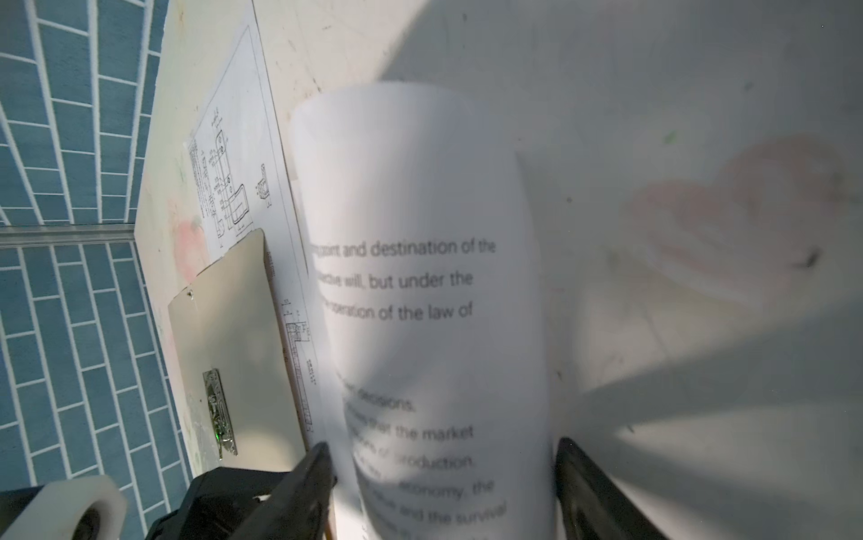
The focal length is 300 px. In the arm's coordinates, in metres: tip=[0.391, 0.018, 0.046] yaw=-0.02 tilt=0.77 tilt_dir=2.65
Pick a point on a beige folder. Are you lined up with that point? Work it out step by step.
Beige folder: at (224, 327)
Going straight down, the gripper lands at: (434, 456)
Gap right in the picture ≈ -0.322 m
Gap up in the picture ≈ -0.026 m (measured in the arm's xy plane; from this camera angle, the point appears above the landing spot)
Picture right, in the arm's axes = (cos(yaw), sin(yaw)) = (cos(-0.02), sin(-0.02)) = (1.000, -0.020)
Picture up, in the arm's axes = (-sin(yaw), cos(yaw)) = (0.020, 1.000)
Move = gap right × picture right + gap up × picture up = -0.322 × (1.000, -0.020) + (-0.026) × (0.020, 1.000) = (-0.323, -0.020) m
Goal = tip + move = (0.391, 0.018) + (-0.323, -0.020) = (0.068, -0.002) m
Distance to move = √((-0.323)² + (-0.020)²) = 0.324 m
Lined up (within 0.02 m)? 0.324 ≥ 0.02, so no
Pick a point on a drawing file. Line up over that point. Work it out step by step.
Drawing file: at (228, 178)
Going straight down, the gripper lands at: (434, 456)
Gap right in the picture ≈ -0.259 m
Gap up in the picture ≈ 0.111 m
Picture right, in the arm's axes = (cos(yaw), sin(yaw)) = (cos(-0.02), sin(-0.02)) = (1.000, -0.020)
Picture up, in the arm's axes = (-sin(yaw), cos(yaw)) = (0.020, 1.000)
Move = gap right × picture right + gap up × picture up = -0.259 × (1.000, -0.020) + 0.111 × (0.020, 1.000) = (-0.257, 0.116) m
Goal = tip + move = (0.391, 0.018) + (-0.257, 0.116) = (0.134, 0.134) m
Distance to move = √((-0.257)² + 0.116²) = 0.282 m
Lined up to begin with (within 0.02 m)? 0.282 ≥ 0.02, so no
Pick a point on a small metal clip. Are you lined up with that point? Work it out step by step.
Small metal clip: at (219, 411)
Going straight down, the gripper lands at: (434, 456)
Gap right in the picture ≈ -0.376 m
Gap up in the picture ≈ -0.137 m (measured in the arm's xy plane; from this camera angle, the point appears above the landing spot)
Picture right, in the arm's axes = (cos(yaw), sin(yaw)) = (cos(-0.02), sin(-0.02)) = (1.000, -0.020)
Picture up, in the arm's axes = (-sin(yaw), cos(yaw)) = (0.020, 1.000)
Move = gap right × picture right + gap up × picture up = -0.376 × (1.000, -0.020) + (-0.137) × (0.020, 1.000) = (-0.379, -0.129) m
Goal = tip + move = (0.391, 0.018) + (-0.379, -0.129) = (0.012, -0.111) m
Distance to move = √((-0.379)² + (-0.129)²) = 0.400 m
Lined up (within 0.02 m)? 0.400 ≥ 0.02, so no
